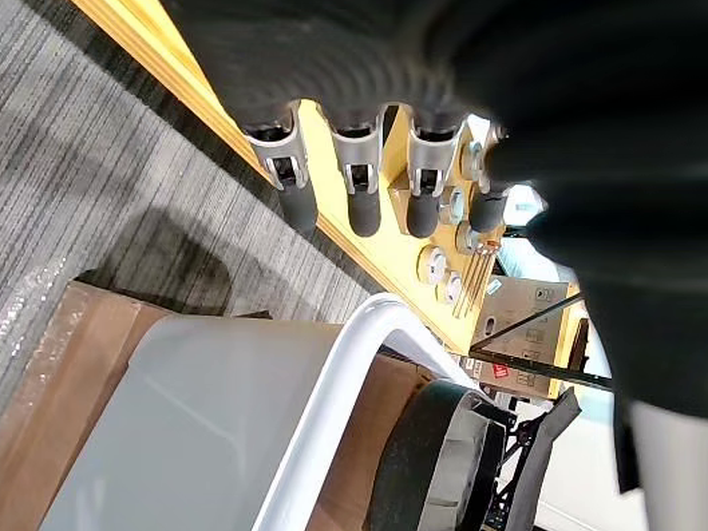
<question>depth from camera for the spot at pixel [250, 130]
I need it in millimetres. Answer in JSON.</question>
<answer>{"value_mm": 112}</answer>
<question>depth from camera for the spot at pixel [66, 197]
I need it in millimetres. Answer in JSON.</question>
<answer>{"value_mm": 545}</answer>
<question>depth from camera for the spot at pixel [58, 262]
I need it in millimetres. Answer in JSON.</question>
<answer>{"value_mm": 545}</answer>
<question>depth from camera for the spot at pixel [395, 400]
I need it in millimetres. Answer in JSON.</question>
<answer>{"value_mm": 286}</answer>
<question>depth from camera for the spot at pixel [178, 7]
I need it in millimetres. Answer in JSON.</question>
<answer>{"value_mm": 71}</answer>
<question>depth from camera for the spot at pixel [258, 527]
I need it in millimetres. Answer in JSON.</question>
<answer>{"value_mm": 242}</answer>
